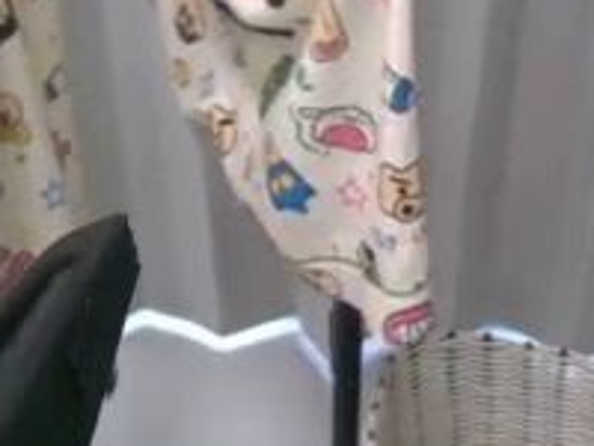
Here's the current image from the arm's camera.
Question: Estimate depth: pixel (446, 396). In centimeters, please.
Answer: ~92 centimetres.

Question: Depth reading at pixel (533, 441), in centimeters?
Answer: ~93 centimetres.

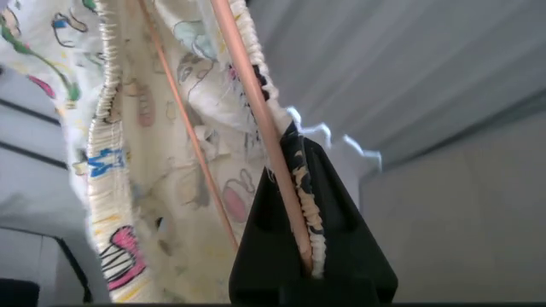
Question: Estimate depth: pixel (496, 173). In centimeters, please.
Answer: ~100 centimetres.

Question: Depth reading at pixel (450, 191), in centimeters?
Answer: ~113 centimetres.

